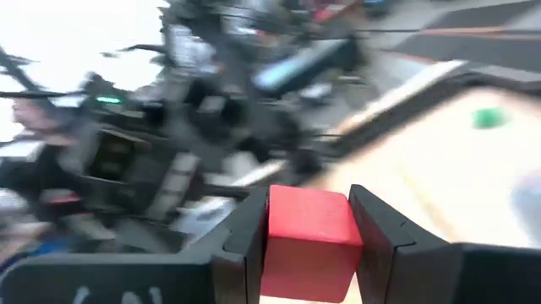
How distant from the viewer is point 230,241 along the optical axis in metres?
0.064

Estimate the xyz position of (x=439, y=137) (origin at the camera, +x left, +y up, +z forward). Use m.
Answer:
(-0.275, 0.026, 0.450)

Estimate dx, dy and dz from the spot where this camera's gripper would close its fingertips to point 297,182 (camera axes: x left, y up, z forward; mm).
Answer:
(-41, -45, 469)

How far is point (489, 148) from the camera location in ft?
1.213

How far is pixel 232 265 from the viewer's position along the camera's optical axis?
5.5 cm

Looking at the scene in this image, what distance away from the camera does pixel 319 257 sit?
0.272 ft

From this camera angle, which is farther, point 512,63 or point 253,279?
point 512,63

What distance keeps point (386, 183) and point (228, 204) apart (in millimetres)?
324

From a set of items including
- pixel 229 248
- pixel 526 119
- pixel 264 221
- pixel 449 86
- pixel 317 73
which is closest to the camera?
pixel 229 248

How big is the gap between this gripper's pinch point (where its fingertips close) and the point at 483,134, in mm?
413

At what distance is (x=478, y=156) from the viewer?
37.0cm

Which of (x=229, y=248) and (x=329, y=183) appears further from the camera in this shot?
(x=329, y=183)

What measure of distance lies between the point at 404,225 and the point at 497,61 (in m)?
2.610

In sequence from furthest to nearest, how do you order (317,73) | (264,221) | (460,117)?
(317,73), (460,117), (264,221)

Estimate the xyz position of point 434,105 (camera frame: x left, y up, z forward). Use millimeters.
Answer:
(-311, 91, 528)

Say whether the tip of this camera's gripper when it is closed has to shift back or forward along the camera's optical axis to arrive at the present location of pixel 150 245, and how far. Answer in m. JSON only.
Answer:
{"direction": "forward", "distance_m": 0.112}

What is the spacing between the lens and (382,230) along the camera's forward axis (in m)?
0.069

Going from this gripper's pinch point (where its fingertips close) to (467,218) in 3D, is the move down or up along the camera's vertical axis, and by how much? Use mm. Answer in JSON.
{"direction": "down", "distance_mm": 56}

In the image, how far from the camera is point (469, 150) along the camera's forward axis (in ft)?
1.273

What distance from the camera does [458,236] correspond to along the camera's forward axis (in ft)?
0.978

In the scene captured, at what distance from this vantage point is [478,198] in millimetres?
320

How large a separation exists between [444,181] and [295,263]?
36.4cm

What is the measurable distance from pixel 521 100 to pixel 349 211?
480mm

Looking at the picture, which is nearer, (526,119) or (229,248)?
(229,248)

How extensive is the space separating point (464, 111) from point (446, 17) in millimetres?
3963

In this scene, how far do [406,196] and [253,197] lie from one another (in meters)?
0.358

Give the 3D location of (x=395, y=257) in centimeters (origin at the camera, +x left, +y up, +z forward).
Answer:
(-2.7, -2.3, 6.1)
